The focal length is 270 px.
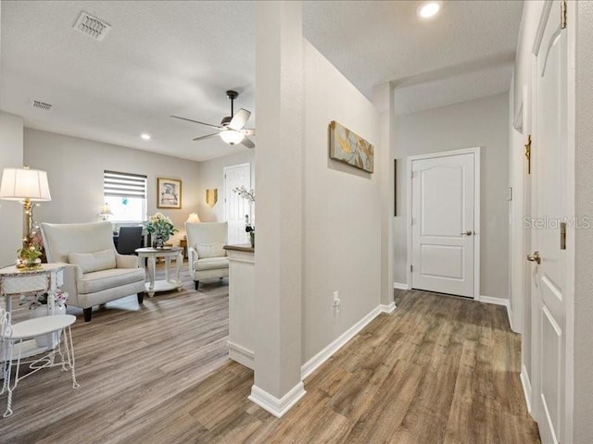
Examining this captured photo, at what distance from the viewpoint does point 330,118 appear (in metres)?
2.22

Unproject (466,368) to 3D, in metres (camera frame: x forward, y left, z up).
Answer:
(2.03, -1.30, -1.12)

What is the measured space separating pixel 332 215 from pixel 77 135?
19.5 ft

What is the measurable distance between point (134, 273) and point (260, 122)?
2.86 m

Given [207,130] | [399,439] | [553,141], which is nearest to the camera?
[553,141]

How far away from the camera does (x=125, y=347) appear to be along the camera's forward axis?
92.8 inches

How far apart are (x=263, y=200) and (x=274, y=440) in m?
1.29

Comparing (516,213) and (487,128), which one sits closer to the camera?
(516,213)

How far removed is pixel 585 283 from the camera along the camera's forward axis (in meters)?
0.80

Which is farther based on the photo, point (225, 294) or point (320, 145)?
point (225, 294)

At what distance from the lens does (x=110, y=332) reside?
8.71 ft

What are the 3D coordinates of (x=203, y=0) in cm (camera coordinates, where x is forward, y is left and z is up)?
(202, 71, 168)

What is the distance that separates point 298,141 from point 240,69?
6.29ft

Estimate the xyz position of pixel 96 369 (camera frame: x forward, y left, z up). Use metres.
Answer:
(2.01, 1.51, -1.12)

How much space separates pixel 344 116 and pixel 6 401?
3.16 metres

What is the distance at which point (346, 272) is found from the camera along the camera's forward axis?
2.50m

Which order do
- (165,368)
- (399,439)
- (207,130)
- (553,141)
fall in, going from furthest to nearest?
(207,130)
(165,368)
(399,439)
(553,141)

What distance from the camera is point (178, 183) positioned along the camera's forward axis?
7.30 metres

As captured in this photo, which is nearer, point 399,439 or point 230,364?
point 399,439

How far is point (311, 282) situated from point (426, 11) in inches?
90.4

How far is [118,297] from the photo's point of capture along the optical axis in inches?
126

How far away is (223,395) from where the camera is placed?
1.72 meters

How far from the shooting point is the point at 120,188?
621cm
